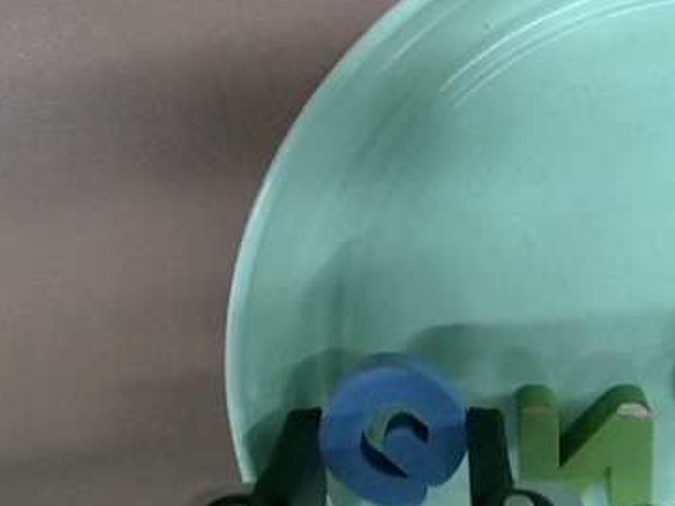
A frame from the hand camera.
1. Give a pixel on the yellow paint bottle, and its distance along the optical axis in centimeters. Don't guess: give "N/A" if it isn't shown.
N/A
2. What distance is pixel <207, 431> from the camera at? Measure in centimeters. Reply in plain English.
Close to 18.9 centimeters.
3. Find the mint plate and give the pixel. Don't guess: give "N/A" if it isn't shown.
<625, 105>
